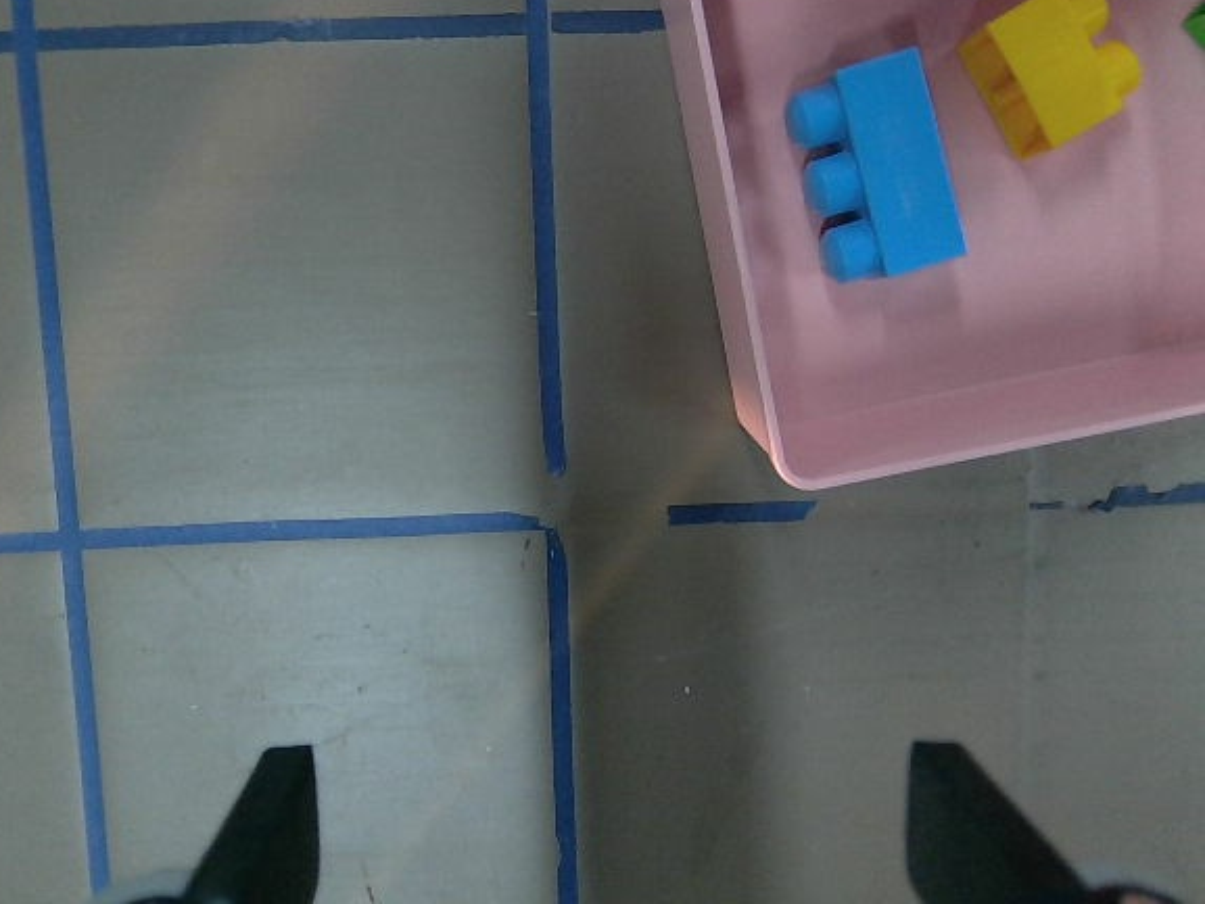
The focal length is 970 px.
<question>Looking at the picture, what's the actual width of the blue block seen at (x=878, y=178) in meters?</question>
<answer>~0.061 metres.</answer>
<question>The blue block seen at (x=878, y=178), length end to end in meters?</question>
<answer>~0.093 metres.</answer>
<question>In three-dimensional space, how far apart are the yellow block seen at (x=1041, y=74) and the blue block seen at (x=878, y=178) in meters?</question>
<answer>~0.084 metres.</answer>
